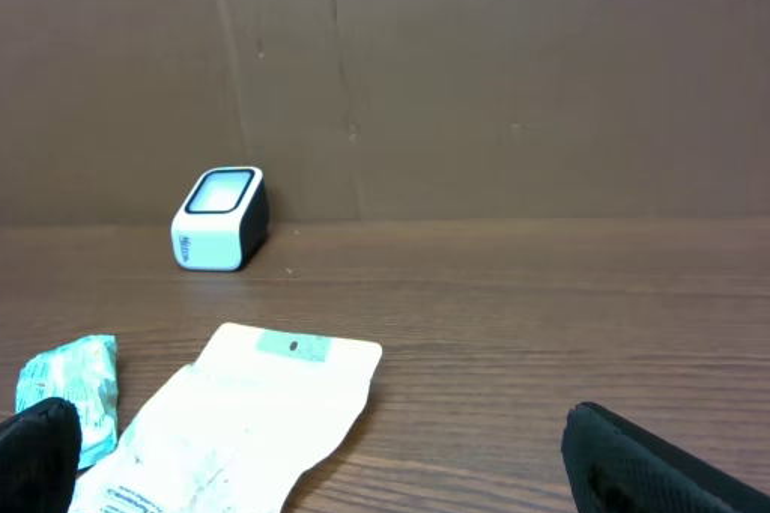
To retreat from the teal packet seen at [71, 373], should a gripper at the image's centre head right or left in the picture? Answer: Right
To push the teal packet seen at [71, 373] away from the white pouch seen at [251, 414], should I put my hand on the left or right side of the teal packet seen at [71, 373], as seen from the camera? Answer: Right
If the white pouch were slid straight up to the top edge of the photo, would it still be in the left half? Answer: Yes
